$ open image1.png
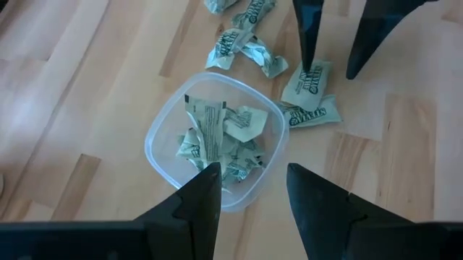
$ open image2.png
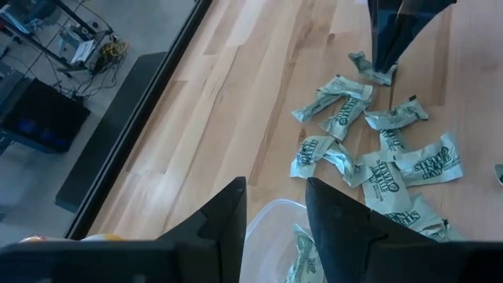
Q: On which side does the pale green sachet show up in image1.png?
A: right
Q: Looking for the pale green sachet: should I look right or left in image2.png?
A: right
